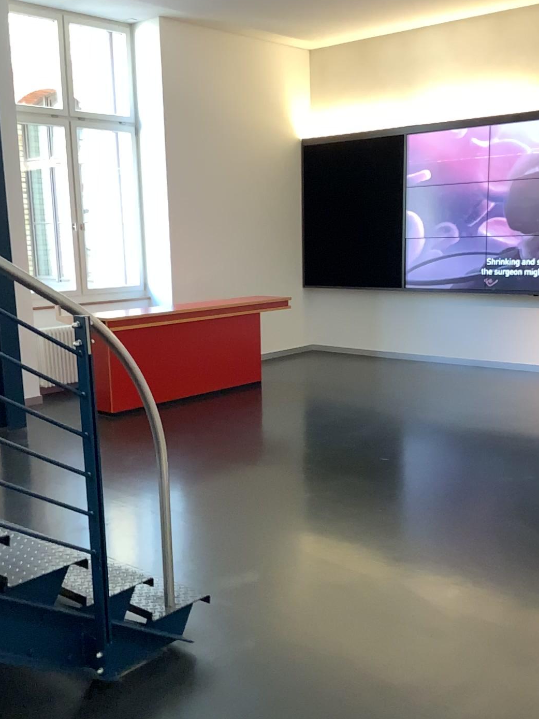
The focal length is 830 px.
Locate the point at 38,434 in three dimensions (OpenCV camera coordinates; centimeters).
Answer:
(-71, 23, 254)

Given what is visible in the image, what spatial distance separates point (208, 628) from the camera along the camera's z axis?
3373 millimetres

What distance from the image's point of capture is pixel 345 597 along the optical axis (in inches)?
143

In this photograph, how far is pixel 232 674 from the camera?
301 centimetres

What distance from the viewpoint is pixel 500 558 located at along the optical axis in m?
4.00

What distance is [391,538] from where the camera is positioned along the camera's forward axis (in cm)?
428

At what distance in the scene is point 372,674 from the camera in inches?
118

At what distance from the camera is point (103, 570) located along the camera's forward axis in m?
2.90

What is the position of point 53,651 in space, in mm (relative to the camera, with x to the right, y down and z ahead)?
(-720, 975, 2723)

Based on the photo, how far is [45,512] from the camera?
2632 mm

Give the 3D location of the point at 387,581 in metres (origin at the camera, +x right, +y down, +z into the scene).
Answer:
(0.54, 1.02, 3.78)

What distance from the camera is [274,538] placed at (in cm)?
432
